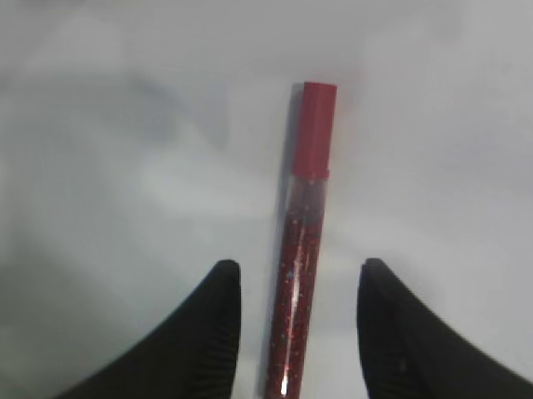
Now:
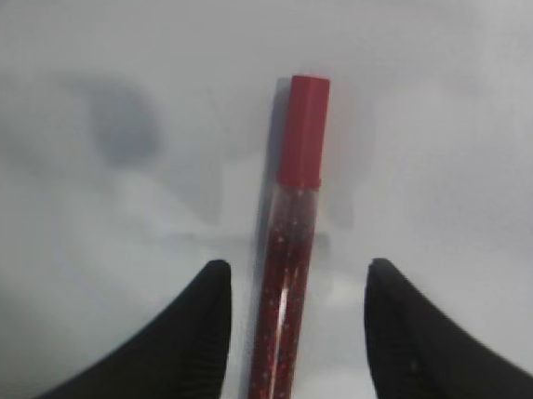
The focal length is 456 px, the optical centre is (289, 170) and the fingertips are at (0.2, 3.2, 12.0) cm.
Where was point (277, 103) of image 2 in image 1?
[292, 104]
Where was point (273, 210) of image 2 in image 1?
[289, 197]
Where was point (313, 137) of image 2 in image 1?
[322, 134]
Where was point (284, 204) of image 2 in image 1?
[297, 192]
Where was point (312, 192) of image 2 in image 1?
[321, 181]
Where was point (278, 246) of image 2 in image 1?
[293, 228]
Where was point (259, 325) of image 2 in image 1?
[278, 293]
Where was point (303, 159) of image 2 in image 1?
[314, 153]
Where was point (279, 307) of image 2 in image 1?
[294, 281]
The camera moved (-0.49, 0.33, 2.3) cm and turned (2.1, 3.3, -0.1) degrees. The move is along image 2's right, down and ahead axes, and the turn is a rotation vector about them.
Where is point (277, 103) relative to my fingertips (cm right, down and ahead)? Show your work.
In image 1: (292, 104)
Lens distortion: small
Without the rotation = (292, 104) rotated by (-2.1, -3.3, 0.1) degrees = (266, 121)
Disparity in y = 121 − 103 = 18 px
Pixels from centre = 121 − 170 = -49 px
Depth = (focal length × move down − pixels from centre × move ahead) / disparity = (456 × 0.33 − (-49) × 2.3) / 18 = (150.48 − (-112.7)) / 18 = 263.18 / 18 = 14.6 cm
Right of the camera = (x − centre x) × depth / focal length = (277 − 289) × 14.6 / 456 = -0.4 cm
Down from the camera = (y − centre y) × depth / focal length = (103 − 170) × 14.6 / 456 = -2.1 cm
Offset = (right, down, depth) − fingertips = (-0.4, -2.1, 14.6) − (0.2, 3.2, 12.0) = (-0.6, -5.3, 2.6) cm
Between the fingers? no
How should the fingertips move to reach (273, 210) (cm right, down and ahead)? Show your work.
In image 1: (289, 197)
Lens distortion: small, but the shift is too small to rely on once the turn is undone
Estimated depth ≈ 14.1 cm
Right of the camera = (x − centre x) × depth / focal length = (273 − 289) × 14.1 / 456 = -0.5 cm
Down from the camera = (y − centre y) × depth / focal length = (210 − 170) × 14.1 / 456 = 1.2 cm
Offset = (right, down, depth) − fingertips = (-0.5, 1.2, 14.1) − (0.2, 3.2, 12.0) = (-0.7, -2.0, 2.1) cm
Between the fingers? no
